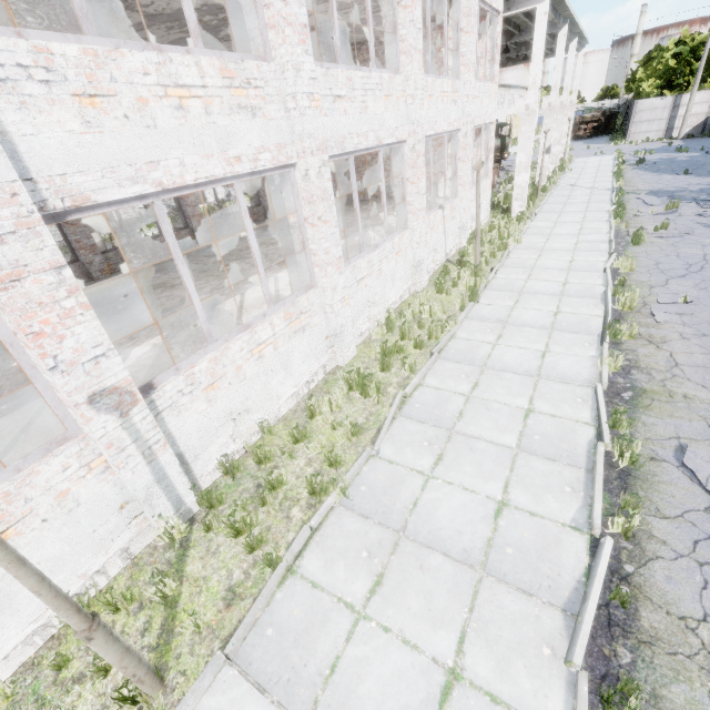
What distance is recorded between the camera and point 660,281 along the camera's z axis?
31.3 ft

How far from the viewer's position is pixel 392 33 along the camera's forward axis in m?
8.12

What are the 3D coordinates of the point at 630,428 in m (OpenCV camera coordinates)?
(4.20, 1.12, 5.41)

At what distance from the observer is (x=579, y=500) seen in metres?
4.58

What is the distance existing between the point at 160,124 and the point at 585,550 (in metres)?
6.87

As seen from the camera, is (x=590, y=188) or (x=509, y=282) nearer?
(x=509, y=282)

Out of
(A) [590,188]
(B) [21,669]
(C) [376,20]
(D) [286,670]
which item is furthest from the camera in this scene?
(A) [590,188]

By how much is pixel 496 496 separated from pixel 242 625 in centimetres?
340

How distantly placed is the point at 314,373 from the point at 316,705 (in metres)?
5.07

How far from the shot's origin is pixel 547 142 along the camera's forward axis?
2083cm

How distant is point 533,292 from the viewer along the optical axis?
997 centimetres

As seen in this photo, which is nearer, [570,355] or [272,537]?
[272,537]

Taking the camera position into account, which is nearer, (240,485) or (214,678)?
(214,678)

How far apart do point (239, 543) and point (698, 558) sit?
210 inches

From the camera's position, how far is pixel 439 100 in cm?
1026

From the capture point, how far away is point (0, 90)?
2949 millimetres

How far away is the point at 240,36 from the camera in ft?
41.9

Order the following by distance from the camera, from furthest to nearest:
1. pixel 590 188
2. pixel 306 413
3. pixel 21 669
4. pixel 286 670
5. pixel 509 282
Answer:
pixel 590 188, pixel 509 282, pixel 306 413, pixel 21 669, pixel 286 670

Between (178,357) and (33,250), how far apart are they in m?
3.80

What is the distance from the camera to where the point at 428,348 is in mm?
8156

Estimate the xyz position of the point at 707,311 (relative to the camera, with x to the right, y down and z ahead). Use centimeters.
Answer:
(793, -99, 800)

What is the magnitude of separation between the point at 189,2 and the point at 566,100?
2864 centimetres

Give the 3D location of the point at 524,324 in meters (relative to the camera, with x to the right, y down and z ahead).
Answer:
(4.07, -0.73, 8.53)
